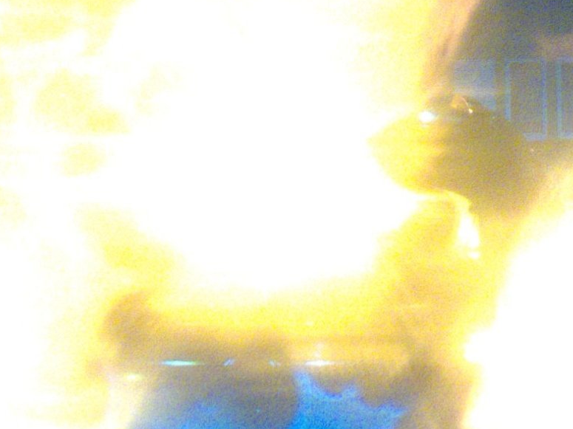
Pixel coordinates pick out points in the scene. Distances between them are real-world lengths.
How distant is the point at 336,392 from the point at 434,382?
190mm

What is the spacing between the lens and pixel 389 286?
490 cm

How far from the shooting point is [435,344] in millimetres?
4914

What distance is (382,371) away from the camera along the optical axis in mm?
4908

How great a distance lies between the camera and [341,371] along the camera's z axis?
4.85 metres

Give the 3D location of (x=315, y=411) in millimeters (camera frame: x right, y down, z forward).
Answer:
(56, 379, 4909)

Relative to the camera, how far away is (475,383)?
494 centimetres

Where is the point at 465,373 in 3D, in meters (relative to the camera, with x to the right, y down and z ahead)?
(0.35, 0.31, 4.97)

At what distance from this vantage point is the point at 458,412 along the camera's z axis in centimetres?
491

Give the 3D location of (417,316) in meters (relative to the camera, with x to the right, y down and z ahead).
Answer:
(0.25, 0.20, 4.90)

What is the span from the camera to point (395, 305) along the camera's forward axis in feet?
16.0

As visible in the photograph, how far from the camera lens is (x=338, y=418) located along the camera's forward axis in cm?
490

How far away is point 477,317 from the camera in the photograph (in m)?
4.95
